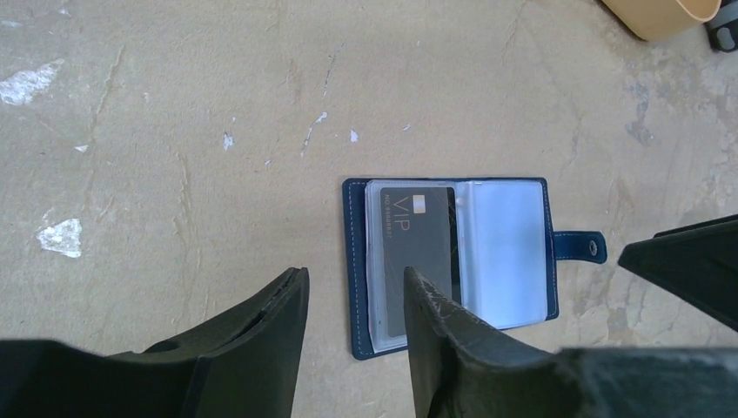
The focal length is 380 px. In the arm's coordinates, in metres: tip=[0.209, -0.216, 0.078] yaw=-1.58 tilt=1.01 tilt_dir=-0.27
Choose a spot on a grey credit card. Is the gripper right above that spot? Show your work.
Grey credit card: pixel (419, 208)
Going straight down, the gripper lands at: (314, 271)
Error right in the picture ≈ 0.060 m
Error up in the picture ≈ 0.038 m
Picture right, in the arm's axes = (cos(yaw), sin(yaw)) = (cos(-1.58), sin(-1.58)) = (-0.009, -1.000)
Picture up, in the arm's axes = (-sin(yaw), cos(yaw)) = (1.000, -0.009)
Move = error right · picture right + error up · picture up = 0.060 · (-0.009, -1.000) + 0.038 · (1.000, -0.009) = (0.037, -0.060) m
Target = tip + move = (0.209, -0.216) + (0.037, -0.060) = (0.246, -0.276) m
Distance to move = √(0.037² + (-0.060)²) = 0.070 m
Lined up (within 0.02 m)? 0.070 ≥ 0.02, so no
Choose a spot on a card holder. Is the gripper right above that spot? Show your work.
Card holder: pixel (511, 246)
Going straight down, the gripper lands at: (314, 271)
Error right in the picture ≈ 0.131 m
Error up in the picture ≈ 0.016 m
Picture right, in the arm's axes = (cos(yaw), sin(yaw)) = (cos(-1.58), sin(-1.58)) = (-0.009, -1.000)
Picture up, in the arm's axes = (-sin(yaw), cos(yaw)) = (1.000, -0.009)
Move = error right · picture right + error up · picture up = 0.131 · (-0.009, -1.000) + 0.016 · (1.000, -0.009) = (0.015, -0.131) m
Target = tip + move = (0.209, -0.216) + (0.015, -0.131) = (0.224, -0.347) m
Distance to move = √(0.015² + (-0.131)²) = 0.132 m
Lined up (within 0.02 m)? 0.132 ≥ 0.02, so no
